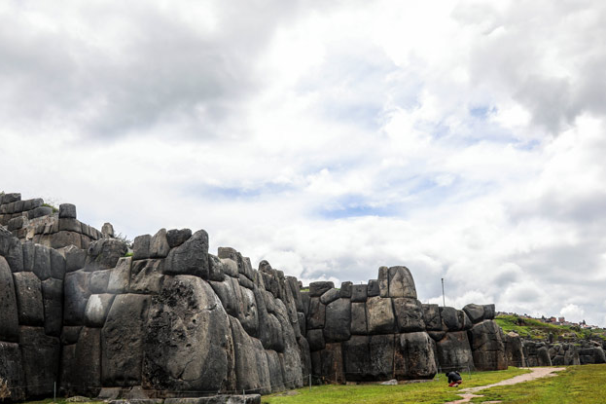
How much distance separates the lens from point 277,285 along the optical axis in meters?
38.0

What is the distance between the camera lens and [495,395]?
2397 cm

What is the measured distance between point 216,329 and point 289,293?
1632 centimetres

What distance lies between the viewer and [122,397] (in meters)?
23.6

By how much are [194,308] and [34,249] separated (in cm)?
883

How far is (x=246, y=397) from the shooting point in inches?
822

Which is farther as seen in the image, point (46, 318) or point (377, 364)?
point (377, 364)

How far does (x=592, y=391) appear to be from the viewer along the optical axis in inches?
915

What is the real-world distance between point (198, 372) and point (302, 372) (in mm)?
16053

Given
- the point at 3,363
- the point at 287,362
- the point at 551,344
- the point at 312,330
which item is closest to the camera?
the point at 3,363

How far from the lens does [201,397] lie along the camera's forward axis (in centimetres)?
2188

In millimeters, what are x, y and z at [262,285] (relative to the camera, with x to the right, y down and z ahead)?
(-2652, 5439, 34820)

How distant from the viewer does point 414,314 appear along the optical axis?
1580 inches

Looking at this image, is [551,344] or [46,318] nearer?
[46,318]

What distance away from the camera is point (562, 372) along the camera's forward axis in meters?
41.3

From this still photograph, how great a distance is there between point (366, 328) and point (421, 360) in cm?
452

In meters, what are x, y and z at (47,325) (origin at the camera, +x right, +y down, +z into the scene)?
(-12.44, 6.02, 25.56)

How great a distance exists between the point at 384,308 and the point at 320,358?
6323mm

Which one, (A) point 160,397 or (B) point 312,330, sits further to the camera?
(B) point 312,330

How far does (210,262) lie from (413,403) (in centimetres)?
1160

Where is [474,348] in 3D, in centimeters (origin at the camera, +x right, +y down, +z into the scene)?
(1452, 1248, 4648)

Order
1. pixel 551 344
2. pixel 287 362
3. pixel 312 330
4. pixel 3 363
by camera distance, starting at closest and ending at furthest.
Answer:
1. pixel 3 363
2. pixel 287 362
3. pixel 312 330
4. pixel 551 344

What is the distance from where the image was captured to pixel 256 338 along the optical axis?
3039cm
